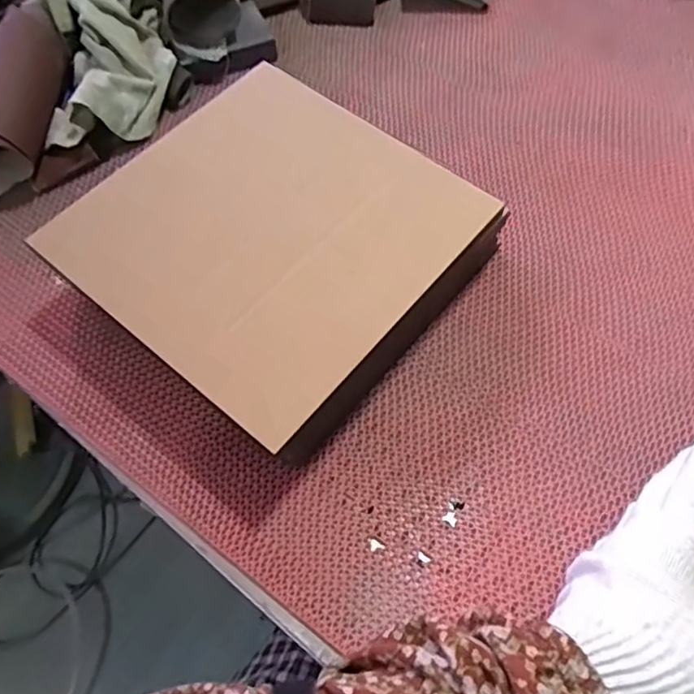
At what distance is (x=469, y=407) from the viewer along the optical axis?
1.524 feet

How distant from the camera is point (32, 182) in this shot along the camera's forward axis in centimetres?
55.9

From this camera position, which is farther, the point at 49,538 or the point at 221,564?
the point at 49,538

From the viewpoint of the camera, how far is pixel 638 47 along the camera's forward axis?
0.62m

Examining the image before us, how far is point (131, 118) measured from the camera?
1.844 feet

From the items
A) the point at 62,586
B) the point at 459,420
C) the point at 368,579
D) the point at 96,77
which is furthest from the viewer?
the point at 62,586

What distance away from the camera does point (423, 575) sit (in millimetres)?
410

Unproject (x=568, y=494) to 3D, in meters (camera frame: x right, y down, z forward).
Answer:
(0.151, 0.100, 0.432)

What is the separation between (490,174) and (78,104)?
1.188ft

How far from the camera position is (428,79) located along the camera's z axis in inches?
24.10

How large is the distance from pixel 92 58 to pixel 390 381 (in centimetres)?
39.2

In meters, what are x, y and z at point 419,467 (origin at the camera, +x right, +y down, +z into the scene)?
(0.051, 0.084, 0.445)

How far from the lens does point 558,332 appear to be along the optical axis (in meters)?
0.49

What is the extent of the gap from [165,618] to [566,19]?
1.02 m

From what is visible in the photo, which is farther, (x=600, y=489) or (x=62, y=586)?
(x=62, y=586)

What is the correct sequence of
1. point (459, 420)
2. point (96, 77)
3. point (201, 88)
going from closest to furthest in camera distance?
point (459, 420)
point (96, 77)
point (201, 88)

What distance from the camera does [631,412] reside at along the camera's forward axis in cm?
46.2

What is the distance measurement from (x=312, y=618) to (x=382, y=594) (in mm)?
47

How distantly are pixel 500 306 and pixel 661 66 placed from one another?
32.6cm

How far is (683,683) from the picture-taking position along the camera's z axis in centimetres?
27.1

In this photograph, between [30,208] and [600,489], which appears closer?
[600,489]

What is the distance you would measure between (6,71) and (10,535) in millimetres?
894

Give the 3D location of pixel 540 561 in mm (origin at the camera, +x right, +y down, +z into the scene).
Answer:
(125, 138, 411)
